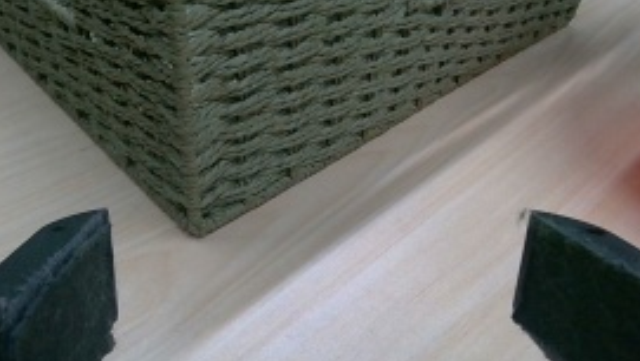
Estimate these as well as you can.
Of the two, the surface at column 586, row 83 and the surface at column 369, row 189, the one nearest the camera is the surface at column 369, row 189.
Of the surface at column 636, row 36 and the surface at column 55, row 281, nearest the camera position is the surface at column 55, row 281.
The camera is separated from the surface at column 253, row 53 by 0.20 metres.
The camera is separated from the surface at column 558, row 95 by 0.36 metres.
